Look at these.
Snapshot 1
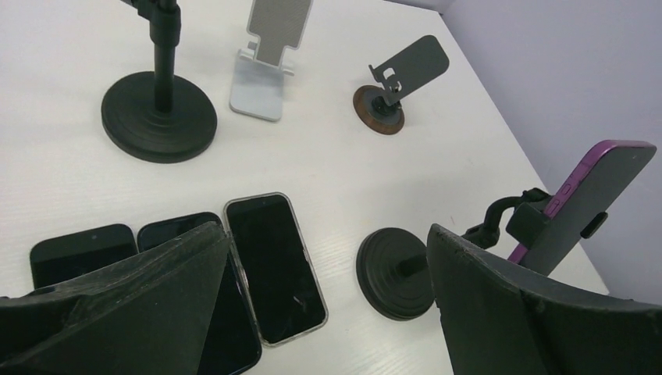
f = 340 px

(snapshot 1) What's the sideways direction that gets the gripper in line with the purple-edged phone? Right
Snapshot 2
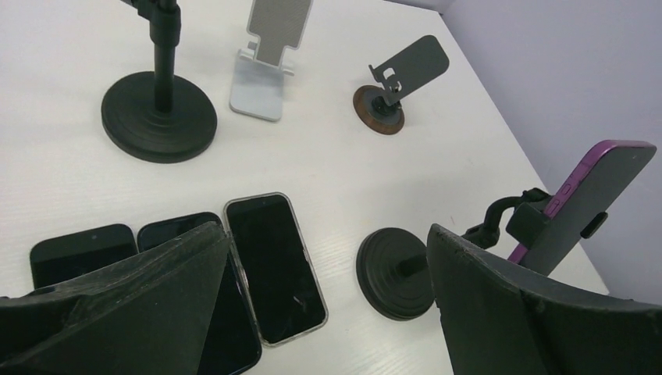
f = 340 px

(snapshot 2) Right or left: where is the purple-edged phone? Right
